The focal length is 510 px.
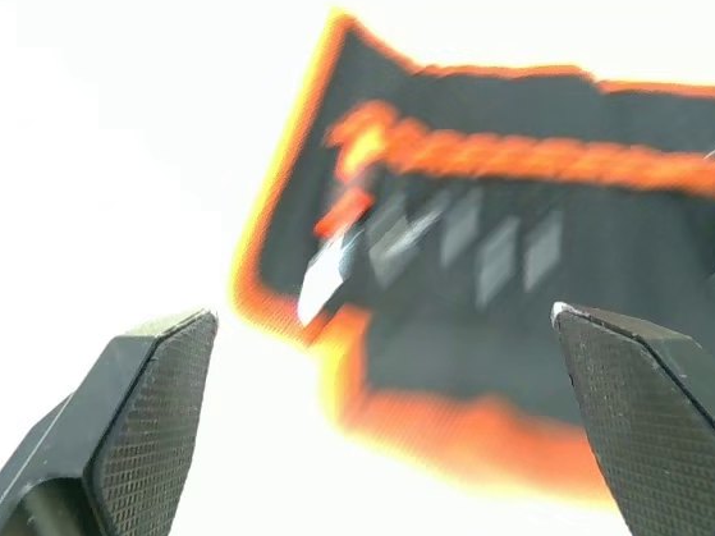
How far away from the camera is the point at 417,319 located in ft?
0.578

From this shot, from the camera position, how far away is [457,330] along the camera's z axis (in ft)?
0.571

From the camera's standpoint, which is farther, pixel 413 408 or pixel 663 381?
pixel 413 408

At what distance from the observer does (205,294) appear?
7.22 inches

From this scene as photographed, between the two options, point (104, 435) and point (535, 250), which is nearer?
point (104, 435)

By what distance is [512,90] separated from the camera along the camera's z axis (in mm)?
231

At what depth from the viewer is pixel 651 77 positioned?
23.9 cm

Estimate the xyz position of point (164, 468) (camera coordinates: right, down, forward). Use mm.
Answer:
(-29, 30, 75)

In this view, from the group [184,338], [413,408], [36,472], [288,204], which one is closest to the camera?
[36,472]

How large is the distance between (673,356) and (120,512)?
7.8 centimetres

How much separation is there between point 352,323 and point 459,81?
0.131 metres

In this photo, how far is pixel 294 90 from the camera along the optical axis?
247mm

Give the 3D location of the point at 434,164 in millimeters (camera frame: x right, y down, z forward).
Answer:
(31, -42, 204)

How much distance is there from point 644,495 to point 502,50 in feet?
0.767

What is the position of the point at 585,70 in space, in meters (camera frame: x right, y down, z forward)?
(0.108, -0.094, 0.241)

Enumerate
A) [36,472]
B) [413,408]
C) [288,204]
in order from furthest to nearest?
1. [288,204]
2. [413,408]
3. [36,472]

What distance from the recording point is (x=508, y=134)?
218 millimetres

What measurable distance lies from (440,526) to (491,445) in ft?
0.087

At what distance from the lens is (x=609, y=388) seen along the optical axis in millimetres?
86

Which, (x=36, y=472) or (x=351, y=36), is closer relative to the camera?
(x=36, y=472)

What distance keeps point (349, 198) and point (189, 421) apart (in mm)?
126

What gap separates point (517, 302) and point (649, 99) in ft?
0.414

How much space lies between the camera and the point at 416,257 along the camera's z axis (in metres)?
0.188
